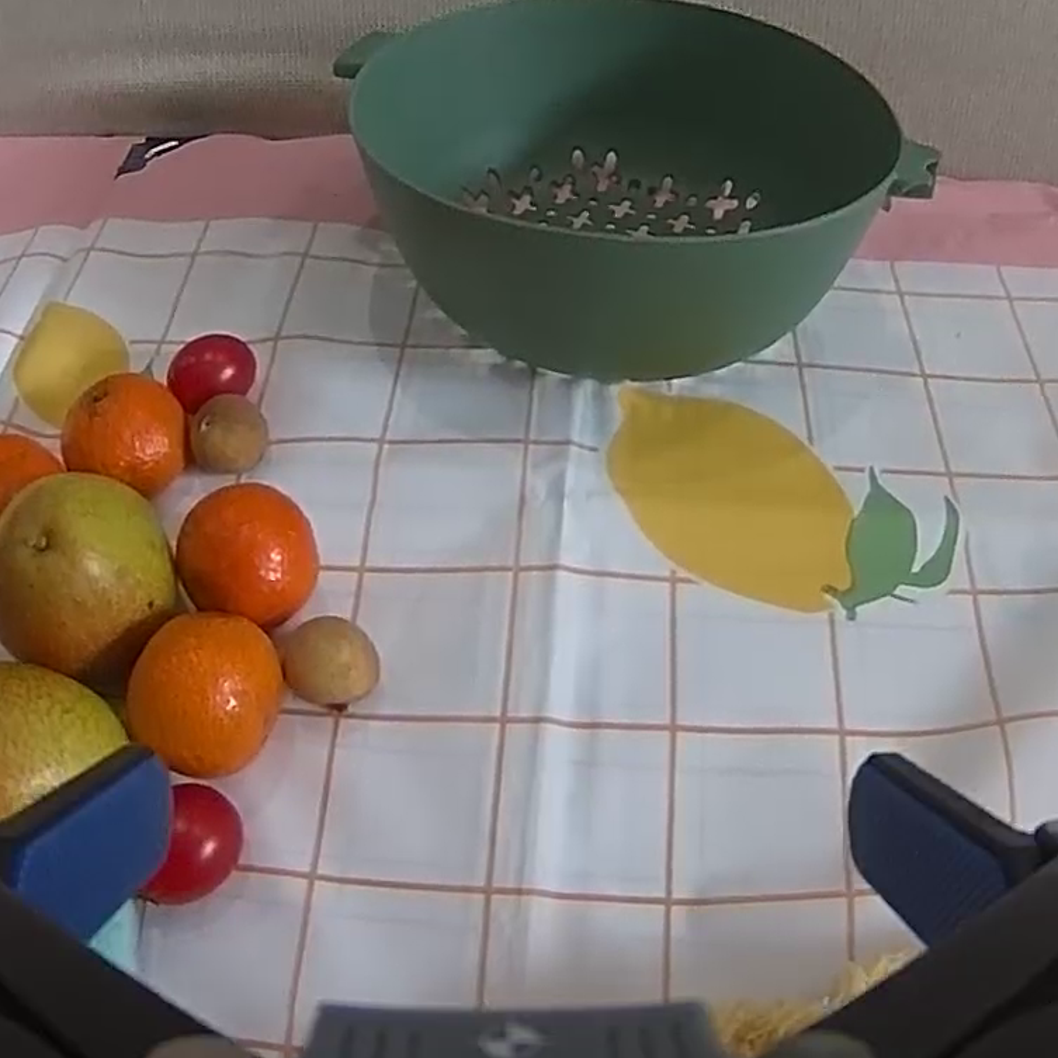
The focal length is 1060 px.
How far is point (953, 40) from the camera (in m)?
0.452
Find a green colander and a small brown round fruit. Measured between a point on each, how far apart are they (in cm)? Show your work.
Green colander: pixel (625, 188), depth ≈ 44.4 cm
Small brown round fruit: pixel (329, 658), depth ≈ 28.4 cm
Offset across the image ≈ 20.6 cm
Depth offset = 44.4 − 28.4 = 16.0 cm
Total distance = √(offset across the image² + depth offset²) = √(20.6² + 16.0²) = 26.1 cm
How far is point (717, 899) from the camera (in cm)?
26.1
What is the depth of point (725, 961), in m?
0.251
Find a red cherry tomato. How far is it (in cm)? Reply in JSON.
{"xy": [204, 824], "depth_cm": 25.8}
